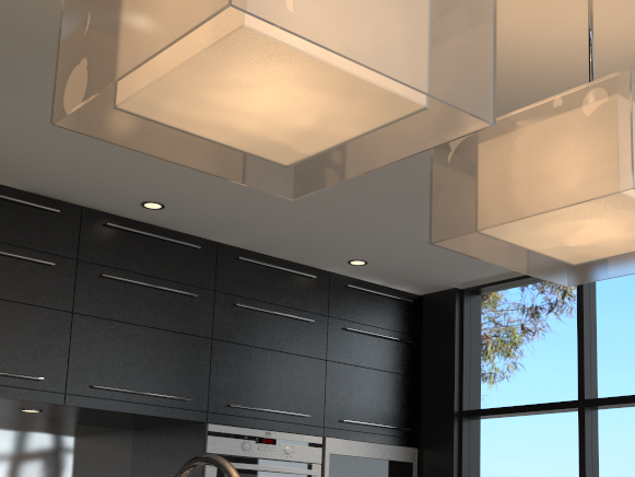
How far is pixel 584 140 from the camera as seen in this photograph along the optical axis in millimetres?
2011

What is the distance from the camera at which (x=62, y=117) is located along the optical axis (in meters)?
1.69

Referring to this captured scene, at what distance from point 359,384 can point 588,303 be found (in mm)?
1256

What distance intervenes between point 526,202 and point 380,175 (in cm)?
173

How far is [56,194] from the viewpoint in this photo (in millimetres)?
4166

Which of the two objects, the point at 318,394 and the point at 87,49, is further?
the point at 318,394

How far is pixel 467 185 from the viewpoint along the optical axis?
2.24m

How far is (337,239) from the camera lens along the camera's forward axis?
4.62 m

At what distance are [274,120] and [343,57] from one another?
1.04 ft

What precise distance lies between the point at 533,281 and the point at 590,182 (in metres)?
3.21

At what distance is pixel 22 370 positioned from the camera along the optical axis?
393cm

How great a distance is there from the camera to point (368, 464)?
5.04 metres

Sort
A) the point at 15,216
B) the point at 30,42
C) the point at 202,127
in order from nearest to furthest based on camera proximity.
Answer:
the point at 202,127 → the point at 30,42 → the point at 15,216

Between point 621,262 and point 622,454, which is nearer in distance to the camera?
point 621,262

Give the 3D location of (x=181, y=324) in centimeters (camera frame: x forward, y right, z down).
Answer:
(447, -63, 40)

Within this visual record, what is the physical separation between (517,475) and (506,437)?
0.70ft

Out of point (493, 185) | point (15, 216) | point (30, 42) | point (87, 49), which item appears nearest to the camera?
point (87, 49)

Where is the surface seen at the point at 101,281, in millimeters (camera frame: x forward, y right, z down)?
(4250, -951, 191)

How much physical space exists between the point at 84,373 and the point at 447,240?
2277 mm

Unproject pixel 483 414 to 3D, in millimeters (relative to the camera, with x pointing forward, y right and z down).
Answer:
(5085, 889, 935)

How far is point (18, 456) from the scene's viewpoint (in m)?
4.53

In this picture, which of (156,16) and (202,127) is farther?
(202,127)

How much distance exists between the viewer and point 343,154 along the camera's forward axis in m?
1.94
